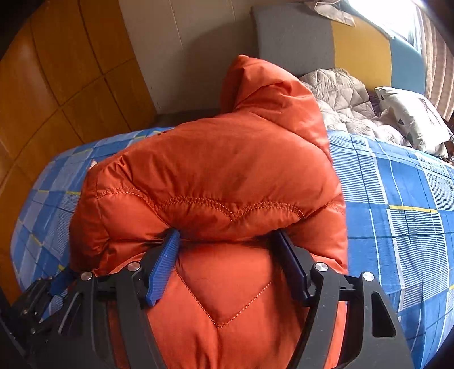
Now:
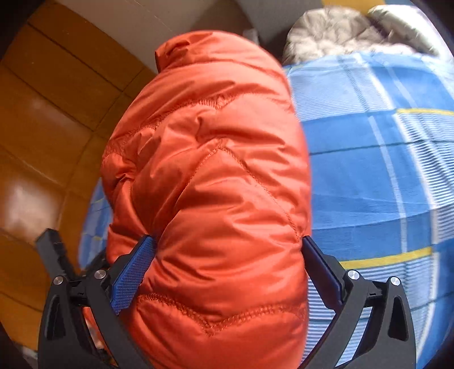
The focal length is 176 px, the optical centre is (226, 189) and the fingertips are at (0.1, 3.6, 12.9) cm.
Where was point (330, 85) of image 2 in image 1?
[343, 167]
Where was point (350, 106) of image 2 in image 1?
[356, 194]
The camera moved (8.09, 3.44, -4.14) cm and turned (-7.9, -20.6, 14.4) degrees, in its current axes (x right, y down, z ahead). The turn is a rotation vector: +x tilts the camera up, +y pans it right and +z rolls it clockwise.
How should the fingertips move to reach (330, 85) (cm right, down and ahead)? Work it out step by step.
In image 1: (343, 167)
Lens distortion: noticeable, but triangulation still works here
With the camera's turn undone = (343, 167) rotated by (7.9, 20.6, -14.4) degrees = (461, 73)
Shift in x = 461 - 330 = 131 px
Pixels from centre = 461 - 226 = 235 px
Depth = (focal length * move right - pixels from centre * move ahead) / shift = (176 * 8.09 - 235 * (-4.14)) / 131 = (1423.84 - (-972.9)) / 131 = 2396.74 / 131 = 18.3 cm
Right of the camera: about 14.8 cm
Down from the camera: about -14.7 cm
From the fingertips = (right, down, depth) - fingertips = (14.8, -14.7, 18.3) - (0.1, 3.6, 12.9) = (14.7, -18.3, 5.4) cm
Is that point where the fingertips would close? no
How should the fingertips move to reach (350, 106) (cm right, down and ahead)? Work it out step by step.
In image 1: (356, 194)
Lens distortion: too large to triangulate
Depth: about 15.6 cm
Right of the camera: about 15.1 cm
Down from the camera: about -10.1 cm
From the fingertips = (right, down, depth) - fingertips = (15.1, -10.1, 15.6) - (0.1, 3.6, 12.9) = (15.0, -13.7, 2.7) cm
Is that point where the fingertips would close? no
